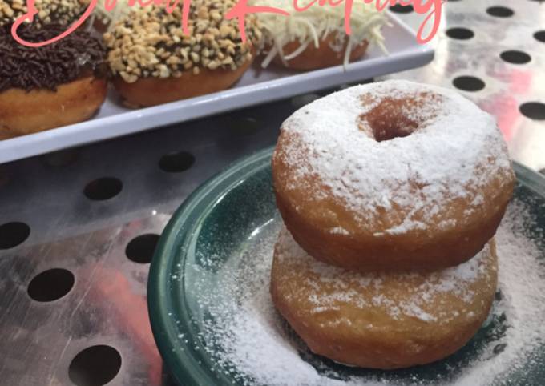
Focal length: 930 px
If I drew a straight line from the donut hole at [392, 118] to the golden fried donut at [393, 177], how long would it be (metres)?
approx 0.036 meters
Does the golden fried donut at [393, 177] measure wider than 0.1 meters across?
no
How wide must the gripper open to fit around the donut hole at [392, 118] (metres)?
roughly 0.019 meters
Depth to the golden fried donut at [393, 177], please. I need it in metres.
That's 0.294 meters.
